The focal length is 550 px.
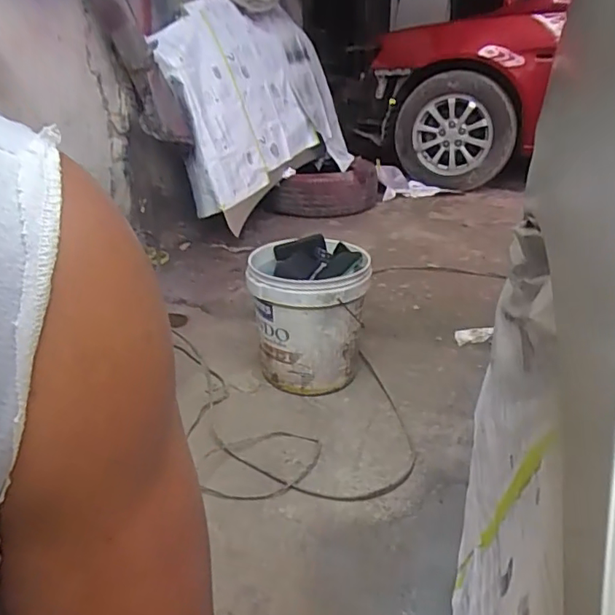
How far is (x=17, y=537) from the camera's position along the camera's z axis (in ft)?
0.65

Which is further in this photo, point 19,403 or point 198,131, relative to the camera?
point 198,131

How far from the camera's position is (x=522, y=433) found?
482 mm

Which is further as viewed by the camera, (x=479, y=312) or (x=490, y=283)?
(x=490, y=283)

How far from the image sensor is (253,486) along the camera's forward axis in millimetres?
1087

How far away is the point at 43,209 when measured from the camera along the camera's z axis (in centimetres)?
17.3

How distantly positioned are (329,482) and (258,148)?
1556 millimetres

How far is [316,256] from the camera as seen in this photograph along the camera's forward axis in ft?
4.60

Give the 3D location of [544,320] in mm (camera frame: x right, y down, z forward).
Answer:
(214, 12, 493)

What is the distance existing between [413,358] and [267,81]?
1.40 metres

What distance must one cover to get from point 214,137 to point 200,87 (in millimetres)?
185

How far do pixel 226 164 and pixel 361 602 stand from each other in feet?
5.59

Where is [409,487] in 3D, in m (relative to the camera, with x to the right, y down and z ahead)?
(0.205, 0.360, 1.093)

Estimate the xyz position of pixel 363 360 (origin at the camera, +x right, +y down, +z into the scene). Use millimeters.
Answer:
(152, 144, 1484)

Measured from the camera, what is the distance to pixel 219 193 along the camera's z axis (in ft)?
6.94

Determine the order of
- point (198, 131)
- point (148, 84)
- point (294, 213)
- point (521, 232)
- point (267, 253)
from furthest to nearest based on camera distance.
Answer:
point (294, 213), point (198, 131), point (148, 84), point (267, 253), point (521, 232)

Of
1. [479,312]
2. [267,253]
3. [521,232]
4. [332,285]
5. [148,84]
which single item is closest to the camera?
[521,232]

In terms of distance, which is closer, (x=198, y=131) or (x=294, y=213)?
(x=198, y=131)

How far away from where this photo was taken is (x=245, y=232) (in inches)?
94.53

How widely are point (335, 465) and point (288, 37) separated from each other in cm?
200.4

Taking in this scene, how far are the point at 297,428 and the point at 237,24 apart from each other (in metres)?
1.64

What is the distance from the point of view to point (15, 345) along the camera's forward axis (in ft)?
0.54

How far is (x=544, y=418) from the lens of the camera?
44.1cm
